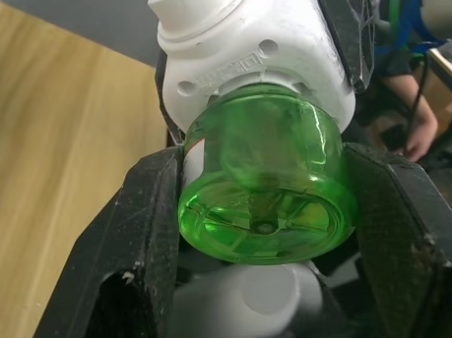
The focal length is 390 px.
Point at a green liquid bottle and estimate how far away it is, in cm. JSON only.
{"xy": [263, 185], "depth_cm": 8.0}
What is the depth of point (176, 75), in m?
0.110
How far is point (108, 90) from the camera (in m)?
0.491
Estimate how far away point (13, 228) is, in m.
0.308
